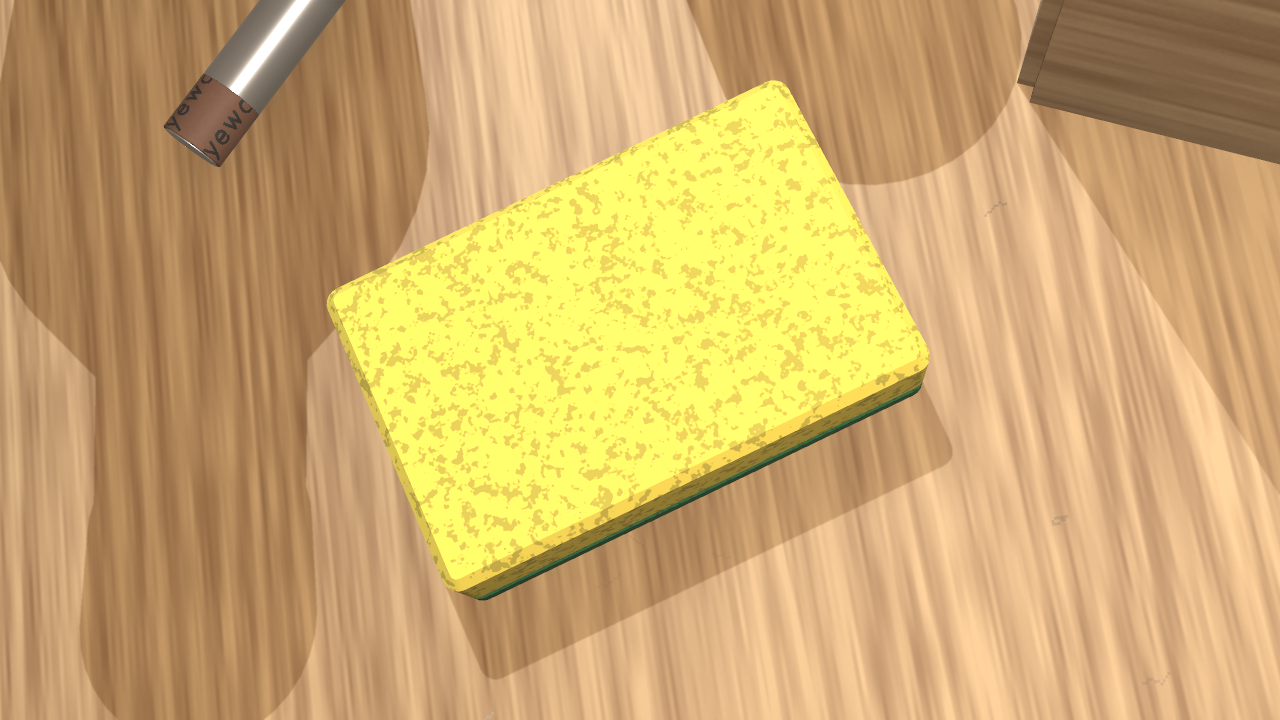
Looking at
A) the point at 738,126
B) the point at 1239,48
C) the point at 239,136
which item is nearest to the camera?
the point at 1239,48

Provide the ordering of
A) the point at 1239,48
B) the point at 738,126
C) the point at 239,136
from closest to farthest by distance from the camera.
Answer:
the point at 1239,48 < the point at 738,126 < the point at 239,136

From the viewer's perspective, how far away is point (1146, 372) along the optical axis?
0.298 m

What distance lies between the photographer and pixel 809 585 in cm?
29.5

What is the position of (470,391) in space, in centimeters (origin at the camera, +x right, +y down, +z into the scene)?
(-3.2, 0.6, 28.7)

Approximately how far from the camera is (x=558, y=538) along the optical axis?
279mm

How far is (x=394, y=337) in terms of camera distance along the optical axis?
0.954 ft

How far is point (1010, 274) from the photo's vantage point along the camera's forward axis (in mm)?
305

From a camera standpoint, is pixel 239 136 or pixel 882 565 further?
pixel 239 136

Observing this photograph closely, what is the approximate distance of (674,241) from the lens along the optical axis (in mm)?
289

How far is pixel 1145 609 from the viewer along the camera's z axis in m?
0.287

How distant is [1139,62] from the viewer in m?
0.282

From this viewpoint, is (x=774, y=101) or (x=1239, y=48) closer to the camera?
(x=1239, y=48)

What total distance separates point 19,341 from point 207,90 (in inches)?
2.68

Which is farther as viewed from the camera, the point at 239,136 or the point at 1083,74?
the point at 239,136

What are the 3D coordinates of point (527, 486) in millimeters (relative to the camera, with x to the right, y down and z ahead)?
(-21, 23, 281)

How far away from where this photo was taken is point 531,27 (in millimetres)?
330

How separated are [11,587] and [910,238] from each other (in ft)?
0.653

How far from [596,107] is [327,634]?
0.123 meters

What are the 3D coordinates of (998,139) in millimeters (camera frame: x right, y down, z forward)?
(74, -45, 312)

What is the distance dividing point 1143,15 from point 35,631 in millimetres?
246

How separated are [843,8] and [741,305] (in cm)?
7.9

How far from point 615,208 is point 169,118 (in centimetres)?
10.2
